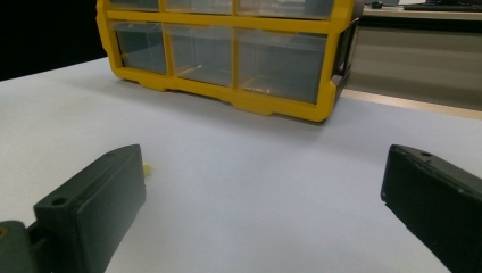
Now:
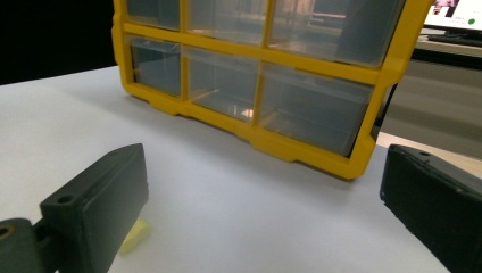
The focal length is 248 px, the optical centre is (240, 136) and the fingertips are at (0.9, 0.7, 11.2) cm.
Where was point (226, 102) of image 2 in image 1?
[209, 74]
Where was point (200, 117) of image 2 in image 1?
[187, 89]
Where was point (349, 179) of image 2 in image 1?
[319, 121]
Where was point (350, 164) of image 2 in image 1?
[317, 107]
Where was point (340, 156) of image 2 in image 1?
[309, 103]
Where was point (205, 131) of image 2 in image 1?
[192, 101]
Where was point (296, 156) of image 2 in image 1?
[272, 109]
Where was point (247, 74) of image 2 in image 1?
[223, 42]
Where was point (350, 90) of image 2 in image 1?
[308, 42]
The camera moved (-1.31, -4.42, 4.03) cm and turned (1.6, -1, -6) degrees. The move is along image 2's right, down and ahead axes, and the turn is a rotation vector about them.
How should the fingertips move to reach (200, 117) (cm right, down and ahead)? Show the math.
Same point in image 1: (187, 89)
Lens distortion: small
Without the rotation = (187, 89) rotated by (-1.6, 1, 6) degrees = (197, 91)
Parallax in y = 91 - 117 = -26 px
Pixels from centre = 91 - 136 = -45 px
Depth = (focal length · move down - pixels from centre · move ahead) / parallax = (248 · (-4.42) - (-45) · 4.03) / (-26) = (-1096.16 - (-181.35)) / (-26) = -914.81 / (-26) = 35.2 cm
Right of the camera = (x - centre x) · depth / focal length = (200 - 240) · 35.2 / 248 = -5.7 cm
Down from the camera = (y - centre y) · depth / focal length = (117 - 136) · 35.2 / 248 = -2.7 cm
Offset = (right, down, depth) - fingertips = (-5.7, -2.7, 35.2) - (0.9, 0.7, 11.2) = (-6.6, -3.4, 24.0) cm
If I closed now, would that point be between the fingertips? no
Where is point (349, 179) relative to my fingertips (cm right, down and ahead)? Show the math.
Same point in image 1: (319, 121)
Lens distortion: small
Without the rotation = (319, 121) rotated by (-1.6, 1, 6) degrees = (325, 136)
Parallax in y = 136 - 179 = -43 px
Pixels from centre = 136 - 136 = 0 px
Depth = (focal length · move down - pixels from centre · move ahead) / parallax = (248 · (-4.42) - 0 · 4.03) / (-43) = (-1096.16 - 0) / (-43) = -1096.16 / (-43) = 25.5 cm
Right of the camera = (x - centre x) · depth / focal length = (349 - 240) · 25.5 / 248 = 11.2 cm
Down from the camera = (y - centre y) · depth / focal length = (179 - 136) · 25.5 / 248 = 4.4 cm
Offset = (right, down, depth) - fingertips = (11.2, 4.4, 25.5) - (0.9, 0.7, 11.2) = (10.3, 3.7, 14.3) cm
If I closed now, would that point be between the fingertips? no
